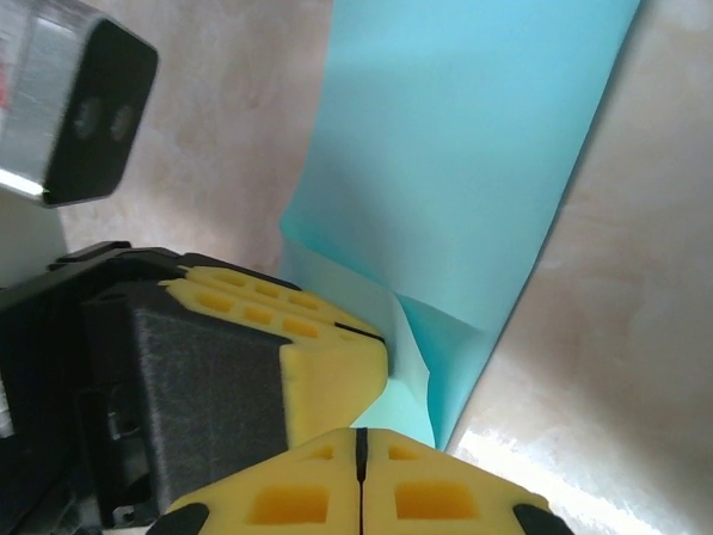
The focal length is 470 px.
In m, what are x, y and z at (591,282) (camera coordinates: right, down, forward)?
(0.050, 0.003, 0.098)

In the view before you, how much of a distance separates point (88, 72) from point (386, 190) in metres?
0.080

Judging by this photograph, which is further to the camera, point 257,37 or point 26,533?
point 257,37

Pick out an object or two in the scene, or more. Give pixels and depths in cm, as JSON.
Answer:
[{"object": "sheet", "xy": [468, 152], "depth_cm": 12.0}]

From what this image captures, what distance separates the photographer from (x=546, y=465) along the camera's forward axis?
4.20 inches

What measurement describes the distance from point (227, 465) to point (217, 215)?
0.135 metres

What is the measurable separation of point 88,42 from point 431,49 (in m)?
0.082

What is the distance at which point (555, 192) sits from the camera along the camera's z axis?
0.103 meters

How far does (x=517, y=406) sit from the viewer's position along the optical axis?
0.112 meters

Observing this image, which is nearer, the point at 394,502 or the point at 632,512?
the point at 394,502

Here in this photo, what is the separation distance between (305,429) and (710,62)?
11.1 centimetres

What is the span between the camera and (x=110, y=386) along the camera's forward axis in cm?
11.0

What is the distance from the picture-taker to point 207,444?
0.364 feet

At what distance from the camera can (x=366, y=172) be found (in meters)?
0.148

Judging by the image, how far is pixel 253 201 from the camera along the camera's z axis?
0.198 metres

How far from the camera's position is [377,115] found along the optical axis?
14.3 centimetres

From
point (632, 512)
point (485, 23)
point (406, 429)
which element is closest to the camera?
point (632, 512)

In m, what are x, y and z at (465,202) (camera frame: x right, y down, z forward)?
(0.028, -0.017, 0.121)
